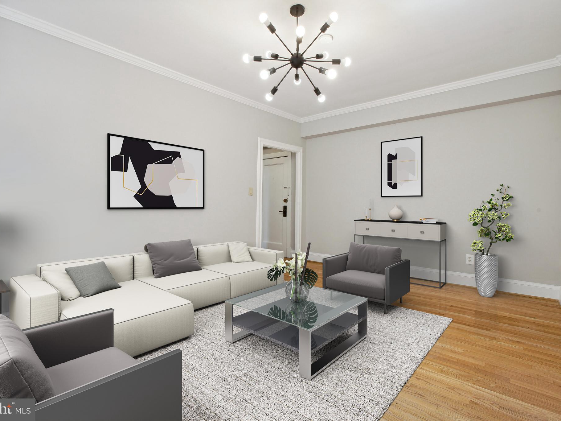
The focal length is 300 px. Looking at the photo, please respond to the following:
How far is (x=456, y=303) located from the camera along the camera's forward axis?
3.62m

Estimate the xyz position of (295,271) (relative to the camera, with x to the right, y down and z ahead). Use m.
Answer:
(0.12, 0.50, 2.46)

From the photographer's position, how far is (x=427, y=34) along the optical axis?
2.98m

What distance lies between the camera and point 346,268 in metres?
3.89

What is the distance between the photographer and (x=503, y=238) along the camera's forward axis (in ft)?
12.5

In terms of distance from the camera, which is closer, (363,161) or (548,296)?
(548,296)

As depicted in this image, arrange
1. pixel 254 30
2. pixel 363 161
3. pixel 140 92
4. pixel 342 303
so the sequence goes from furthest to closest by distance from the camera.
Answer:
pixel 363 161, pixel 140 92, pixel 254 30, pixel 342 303

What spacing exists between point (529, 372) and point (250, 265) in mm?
2919

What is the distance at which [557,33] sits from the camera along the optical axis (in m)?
2.96

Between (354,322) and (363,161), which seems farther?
(363,161)

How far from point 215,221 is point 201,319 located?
172 cm

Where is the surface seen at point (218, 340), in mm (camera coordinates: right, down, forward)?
(-527, 1112, 2607)

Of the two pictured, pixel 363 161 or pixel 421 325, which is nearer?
pixel 421 325

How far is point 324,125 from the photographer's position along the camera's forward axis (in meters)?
5.66

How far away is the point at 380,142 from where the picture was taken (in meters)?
5.15

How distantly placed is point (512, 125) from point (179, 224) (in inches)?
180

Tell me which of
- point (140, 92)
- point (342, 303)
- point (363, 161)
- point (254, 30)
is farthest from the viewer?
point (363, 161)

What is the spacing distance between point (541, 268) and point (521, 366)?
2.24 metres

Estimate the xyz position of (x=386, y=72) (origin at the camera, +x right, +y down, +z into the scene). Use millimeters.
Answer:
(1342, -1746, 3837)

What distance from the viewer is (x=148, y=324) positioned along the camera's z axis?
7.73ft

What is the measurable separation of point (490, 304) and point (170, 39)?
15.2ft

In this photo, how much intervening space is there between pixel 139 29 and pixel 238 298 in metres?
2.75

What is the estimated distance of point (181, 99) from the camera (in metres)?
4.06
